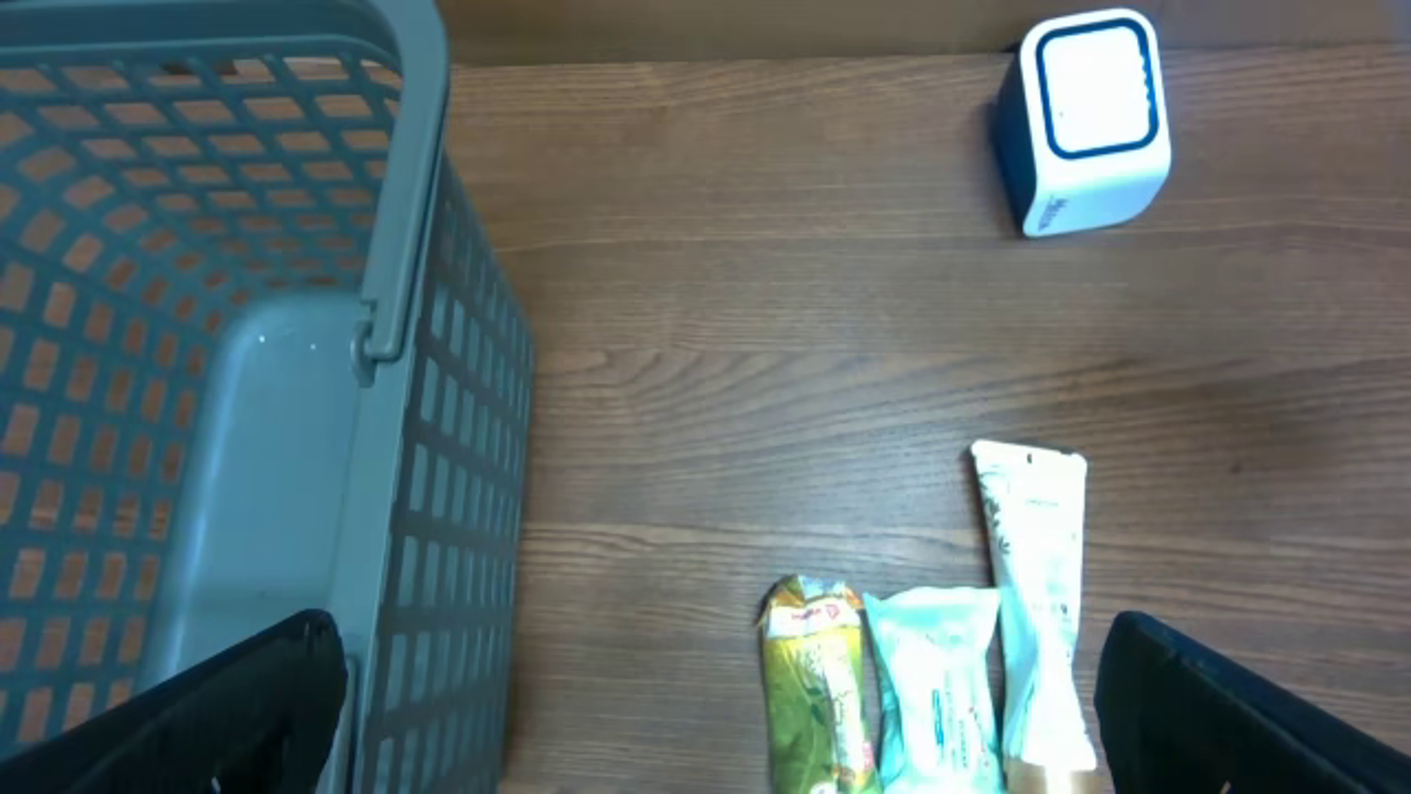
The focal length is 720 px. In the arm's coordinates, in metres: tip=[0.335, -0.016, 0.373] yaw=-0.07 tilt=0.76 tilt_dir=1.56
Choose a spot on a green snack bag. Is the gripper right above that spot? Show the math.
Green snack bag: at (810, 620)
Where the gripper would land: (735, 628)
Error right in the picture ≈ 0.044 m
Error up in the picture ≈ 0.005 m
Picture right, in the arm's axes = (cos(yaw), sin(yaw)) = (cos(-0.07), sin(-0.07)) = (0.998, -0.070)
Picture up, in the arm's axes = (-sin(yaw), cos(yaw)) = (0.070, 0.998)
Move = error right * picture right + error up * picture up = 0.044 * (0.998, -0.070) + 0.005 * (0.070, 0.998) = (0.044, 0.002) m
Goal = tip + move = (0.335, -0.016) + (0.044, 0.002) = (0.379, -0.014) m
Distance to move = sqrt(0.044^2 + 0.002^2) = 0.044 m
Lined up (within 0.02 m)? 0.044 >= 0.02, so no
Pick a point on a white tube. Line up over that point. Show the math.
White tube: at (1030, 477)
Where the gripper would land: (735, 628)
Error right in the picture ≈ 0.187 m
Error up in the picture ≈ 0.093 m
Picture right, in the arm's axes = (cos(yaw), sin(yaw)) = (cos(-0.07), sin(-0.07)) = (0.998, -0.070)
Picture up, in the arm's axes = (-sin(yaw), cos(yaw)) = (0.070, 0.998)
Move = error right * picture right + error up * picture up = 0.187 * (0.998, -0.070) + 0.093 * (0.070, 0.998) = (0.193, 0.080) m
Goal = tip + move = (0.335, -0.016) + (0.193, 0.080) = (0.528, 0.064) m
Distance to move = sqrt(0.193^2 + 0.080^2) = 0.209 m
Lined up before moving (within 0.02 m)? 0.209 >= 0.02, so no
